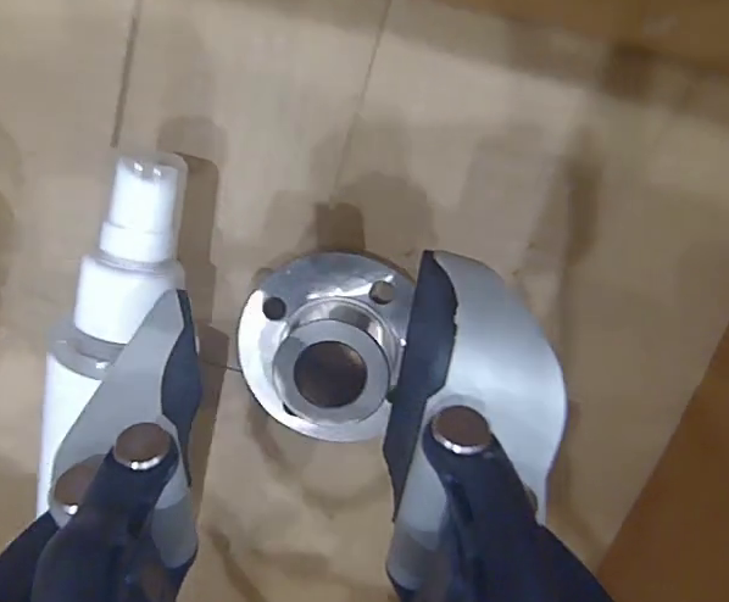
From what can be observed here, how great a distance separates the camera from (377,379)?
141 millimetres

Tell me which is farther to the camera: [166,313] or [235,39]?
[235,39]

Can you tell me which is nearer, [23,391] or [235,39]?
[235,39]

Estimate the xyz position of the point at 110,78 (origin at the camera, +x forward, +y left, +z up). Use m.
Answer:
(0.142, 0.065, 0.057)

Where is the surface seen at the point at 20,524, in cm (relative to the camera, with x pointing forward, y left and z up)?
(18.5, 11.7, -7.6)

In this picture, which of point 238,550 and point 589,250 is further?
point 238,550

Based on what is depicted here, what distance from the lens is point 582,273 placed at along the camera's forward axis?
0.508ft

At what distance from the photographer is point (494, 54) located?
13.9cm

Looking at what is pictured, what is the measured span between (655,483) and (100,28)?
193 mm

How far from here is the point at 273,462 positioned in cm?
17.5

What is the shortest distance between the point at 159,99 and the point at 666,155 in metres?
0.126

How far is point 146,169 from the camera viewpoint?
12.7cm

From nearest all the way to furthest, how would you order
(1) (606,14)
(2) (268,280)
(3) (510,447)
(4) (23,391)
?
(3) (510,447)
(1) (606,14)
(2) (268,280)
(4) (23,391)

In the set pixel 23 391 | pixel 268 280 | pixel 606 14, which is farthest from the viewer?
pixel 23 391

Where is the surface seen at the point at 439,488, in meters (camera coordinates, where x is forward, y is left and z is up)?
(0.083, -0.010, -0.026)

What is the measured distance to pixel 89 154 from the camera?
14.8cm

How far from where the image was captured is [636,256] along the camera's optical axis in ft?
0.503

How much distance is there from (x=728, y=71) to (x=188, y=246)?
0.138 m

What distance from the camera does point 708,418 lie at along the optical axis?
0.157 meters

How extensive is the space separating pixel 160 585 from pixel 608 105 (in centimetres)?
13.7

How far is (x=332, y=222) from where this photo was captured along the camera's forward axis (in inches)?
5.99

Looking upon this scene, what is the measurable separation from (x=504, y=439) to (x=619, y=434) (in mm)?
91
